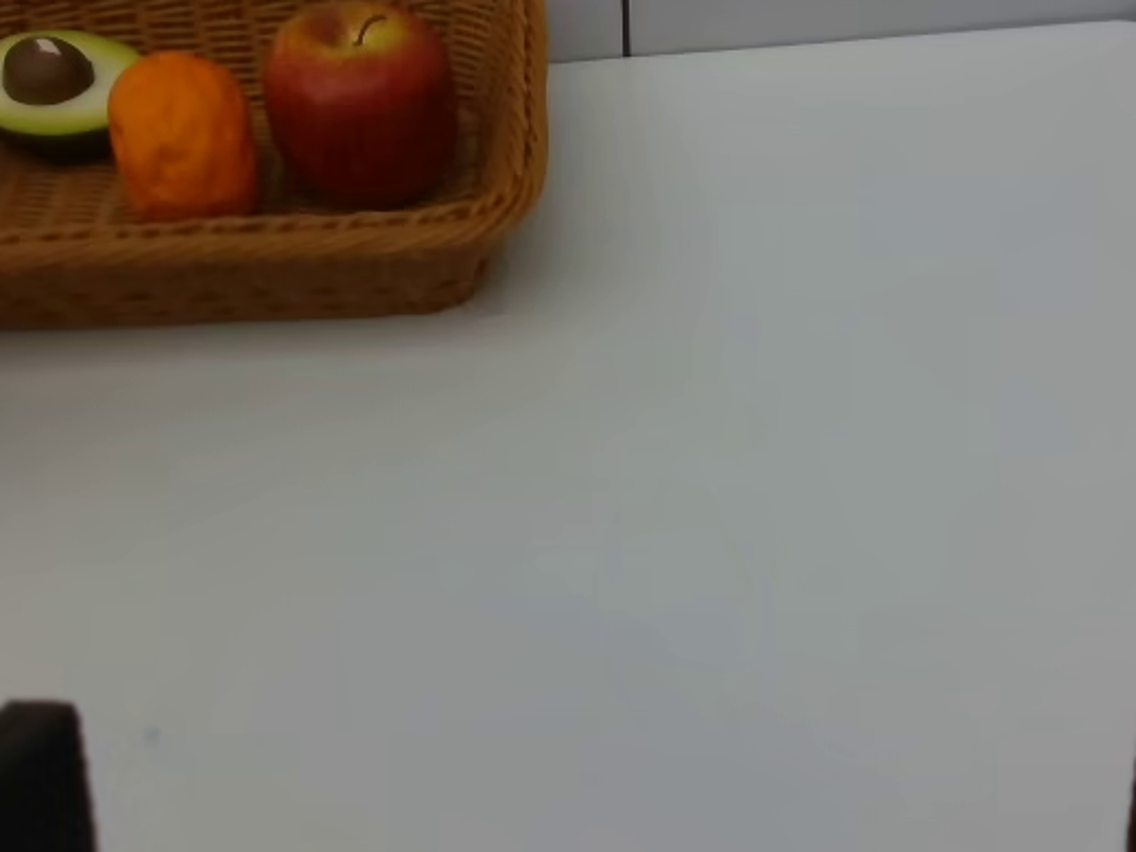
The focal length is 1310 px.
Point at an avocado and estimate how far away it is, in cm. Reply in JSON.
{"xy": [38, 81], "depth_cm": 58.2}
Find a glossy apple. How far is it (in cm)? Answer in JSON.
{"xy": [363, 103], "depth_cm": 53.3}
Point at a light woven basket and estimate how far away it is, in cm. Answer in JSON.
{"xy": [501, 158], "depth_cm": 54.0}
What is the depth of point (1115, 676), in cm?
41.7
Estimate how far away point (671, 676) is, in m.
0.42
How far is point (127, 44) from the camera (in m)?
0.62
